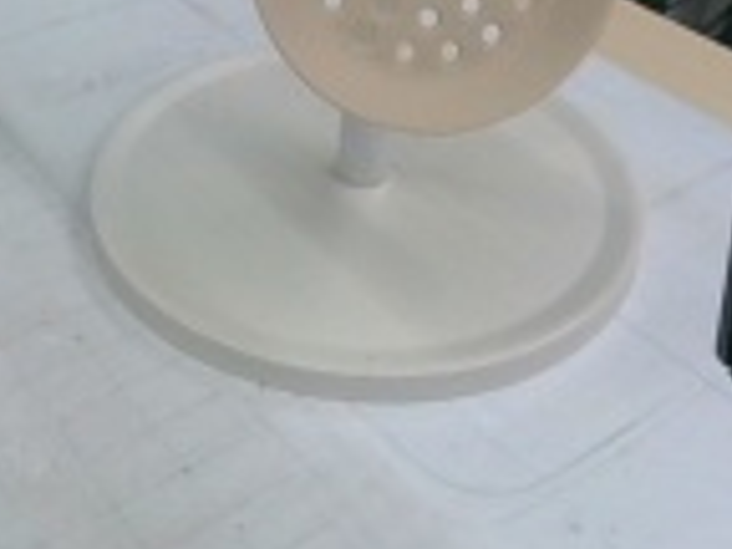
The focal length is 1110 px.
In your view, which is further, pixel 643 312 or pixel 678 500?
pixel 643 312

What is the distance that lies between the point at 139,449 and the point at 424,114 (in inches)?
5.15

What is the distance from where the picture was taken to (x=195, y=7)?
0.542 metres

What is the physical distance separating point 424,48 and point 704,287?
14.5 cm

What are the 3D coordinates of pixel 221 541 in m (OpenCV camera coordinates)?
(-0.041, 0.072, 0.310)

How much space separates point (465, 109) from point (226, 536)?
0.459ft

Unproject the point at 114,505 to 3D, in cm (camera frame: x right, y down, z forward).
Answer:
(-7.2, 6.5, 31.6)

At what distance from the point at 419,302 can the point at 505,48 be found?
0.090m

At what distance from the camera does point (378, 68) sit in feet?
1.085

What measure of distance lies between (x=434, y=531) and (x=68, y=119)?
246 millimetres

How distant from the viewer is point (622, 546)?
0.321m

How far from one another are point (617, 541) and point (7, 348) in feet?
0.638

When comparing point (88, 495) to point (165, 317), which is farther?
point (165, 317)

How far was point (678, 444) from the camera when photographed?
35.1 cm

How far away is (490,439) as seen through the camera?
34.7 cm

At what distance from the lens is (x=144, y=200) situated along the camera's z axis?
0.405 m

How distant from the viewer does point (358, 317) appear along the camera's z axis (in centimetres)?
36.2

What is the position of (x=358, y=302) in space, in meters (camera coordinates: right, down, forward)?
(-0.004, 0.008, 0.368)

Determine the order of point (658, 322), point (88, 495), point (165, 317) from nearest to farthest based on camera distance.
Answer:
1. point (88, 495)
2. point (165, 317)
3. point (658, 322)

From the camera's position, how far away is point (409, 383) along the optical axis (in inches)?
13.75

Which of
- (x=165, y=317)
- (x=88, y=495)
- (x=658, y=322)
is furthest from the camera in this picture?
(x=658, y=322)

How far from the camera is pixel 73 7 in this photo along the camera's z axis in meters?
0.536
